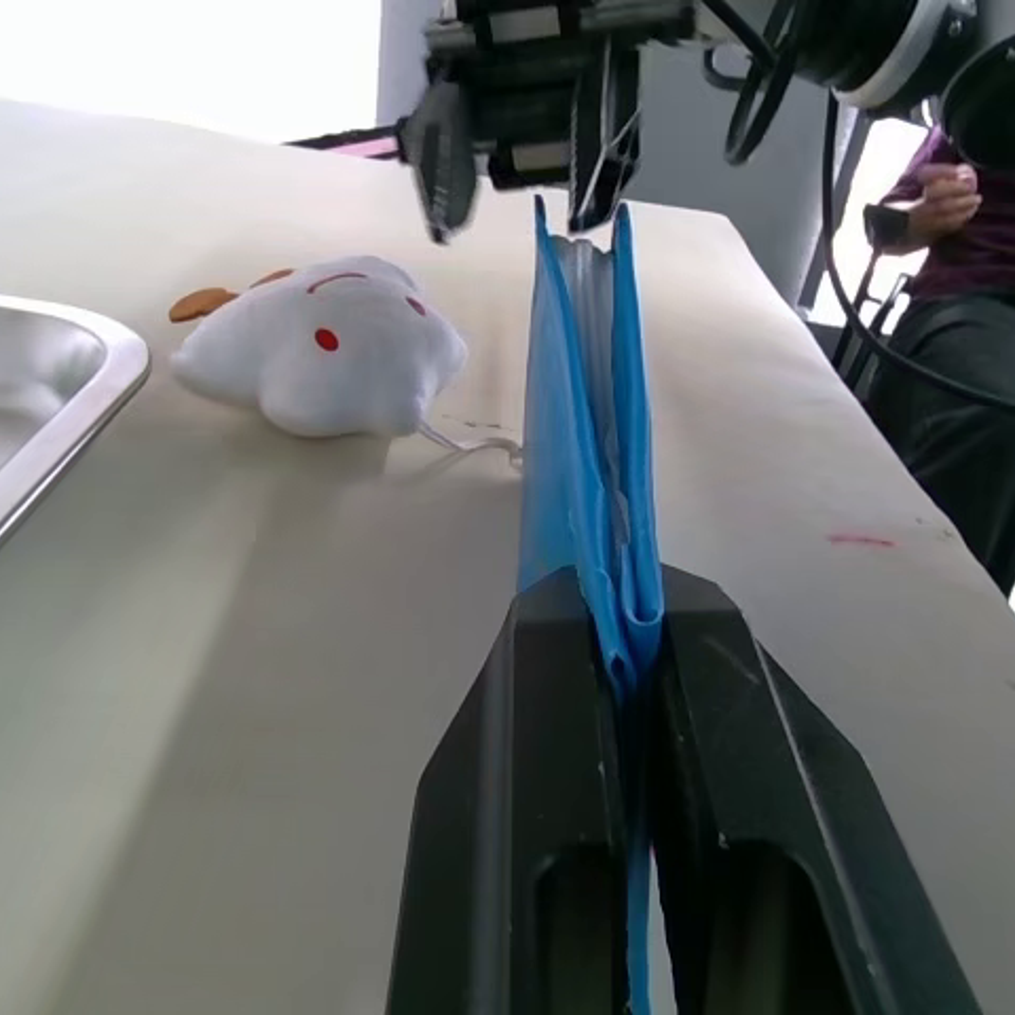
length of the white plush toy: 8.4 centimetres
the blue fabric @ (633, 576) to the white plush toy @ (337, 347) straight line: 17.4 centimetres
